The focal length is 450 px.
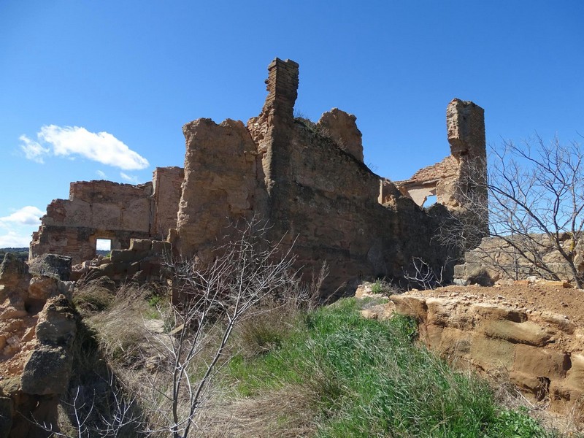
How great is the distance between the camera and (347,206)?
1002 centimetres

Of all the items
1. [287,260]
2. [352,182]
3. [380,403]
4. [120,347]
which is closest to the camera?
[380,403]

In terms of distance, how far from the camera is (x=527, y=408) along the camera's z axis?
3.11 metres

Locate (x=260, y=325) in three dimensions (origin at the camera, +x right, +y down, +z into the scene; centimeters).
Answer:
(-41, 140, 588)

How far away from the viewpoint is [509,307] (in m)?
3.67

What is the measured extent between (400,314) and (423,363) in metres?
1.00

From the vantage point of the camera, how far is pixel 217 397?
4492mm

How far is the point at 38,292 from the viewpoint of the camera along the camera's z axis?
442 centimetres

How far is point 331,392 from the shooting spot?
3.95 m

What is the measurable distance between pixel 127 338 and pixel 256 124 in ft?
16.5

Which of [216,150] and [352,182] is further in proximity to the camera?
[352,182]

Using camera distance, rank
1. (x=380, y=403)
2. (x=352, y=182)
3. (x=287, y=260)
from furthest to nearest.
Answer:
(x=352, y=182), (x=287, y=260), (x=380, y=403)

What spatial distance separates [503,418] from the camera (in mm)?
2975

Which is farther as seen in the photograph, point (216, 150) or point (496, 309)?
point (216, 150)

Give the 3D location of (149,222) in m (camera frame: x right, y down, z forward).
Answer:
(-5.40, 0.12, 16.92)

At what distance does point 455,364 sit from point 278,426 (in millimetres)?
1618

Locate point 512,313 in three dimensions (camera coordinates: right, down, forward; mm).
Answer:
(1771, 758, 3590)

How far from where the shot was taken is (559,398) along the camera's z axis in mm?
3117

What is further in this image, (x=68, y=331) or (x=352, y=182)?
(x=352, y=182)

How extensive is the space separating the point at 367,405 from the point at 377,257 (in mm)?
7328

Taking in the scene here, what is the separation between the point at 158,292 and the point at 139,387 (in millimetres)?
3760

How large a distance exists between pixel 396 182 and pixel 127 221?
11.6m

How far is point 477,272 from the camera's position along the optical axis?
764 centimetres
